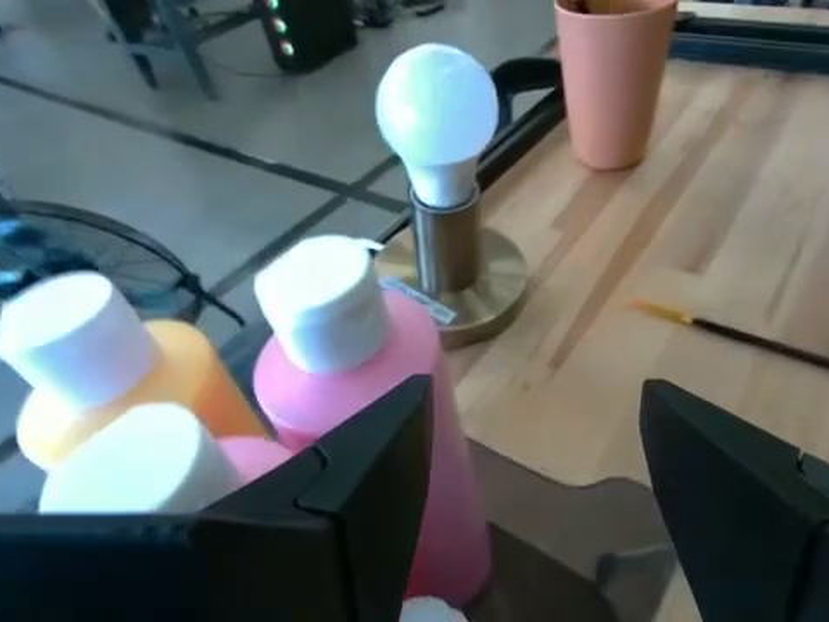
Determine if the white cap @ [73, 337] is positioned left of the end effector. True or false?

True.

How far off is the yellow bottle from the hand's fingertips? In cm, please.

10.3

How far away does the white cap @ [73, 337] sit from the point where this was shot? In cm, please.

12.4

